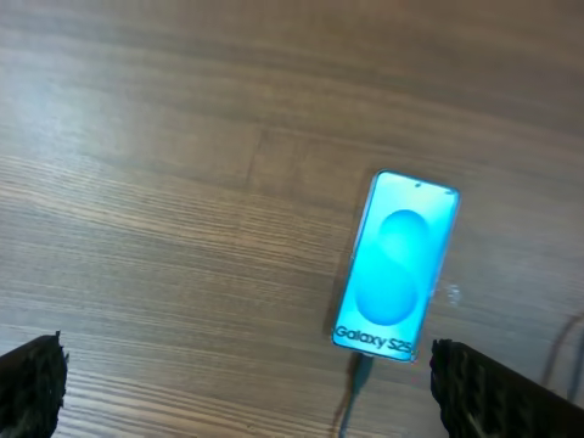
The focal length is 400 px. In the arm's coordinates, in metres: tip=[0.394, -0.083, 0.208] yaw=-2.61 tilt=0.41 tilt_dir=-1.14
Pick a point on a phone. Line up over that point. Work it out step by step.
Phone: pixel (408, 219)
Going straight down, the gripper lands at: (242, 248)
Offset right in the image ≈ 0.132 m
Offset up in the image ≈ 0.025 m
Image right, in the arm's axes = (cos(yaw), sin(yaw)) = (cos(-2.61), sin(-2.61)) = (-0.862, -0.507)
Image up, in the arm's axes = (-sin(yaw), cos(yaw)) = (0.507, -0.862)
Move = offset right × image right + offset up × image up = 0.132 × (-0.862, -0.507) + 0.025 × (0.507, -0.862) = (-0.101, -0.088) m
Target = tip + move = (0.394, -0.083) + (-0.101, -0.088) = (0.293, -0.171) m
Distance to move = √((-0.101)² + (-0.088)²) = 0.134 m
Lined up already (within 0.02 m)? 0.134 ≥ 0.02, so no
